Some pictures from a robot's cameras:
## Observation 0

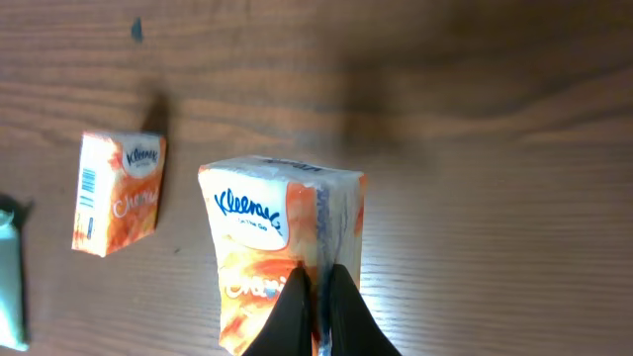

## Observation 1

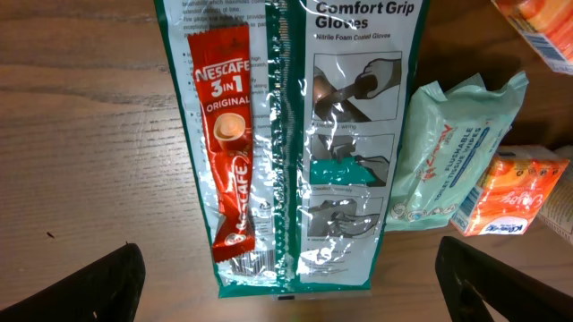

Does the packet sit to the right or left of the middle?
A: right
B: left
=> A
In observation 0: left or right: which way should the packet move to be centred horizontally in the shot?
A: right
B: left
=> A
